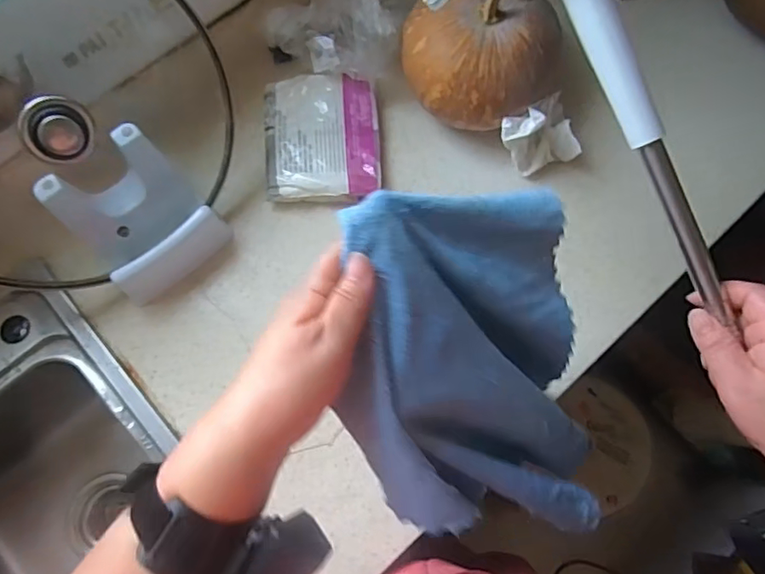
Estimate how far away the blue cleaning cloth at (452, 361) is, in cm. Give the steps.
Endpoints: (458, 197), (458, 534)
True size ≈ 23.2 cm
Size in the image = 534 − 197 = 337 px
Focal length ≈ 550 px
Depth = focal length × true size ÷ size in the image = 550 × 23.2 ÷ 337 = 37.9 cm
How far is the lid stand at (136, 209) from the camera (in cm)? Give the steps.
Endpoints: (48, 174), (155, 298)
True size ≈ 16.8 cm
Size in the image = √((155 − 48)² + (298 − 174)²) = 164 px
Depth = focal length × true size ÷ size in the image = 550 × 16.8 ÷ 164 = 56.3 cm
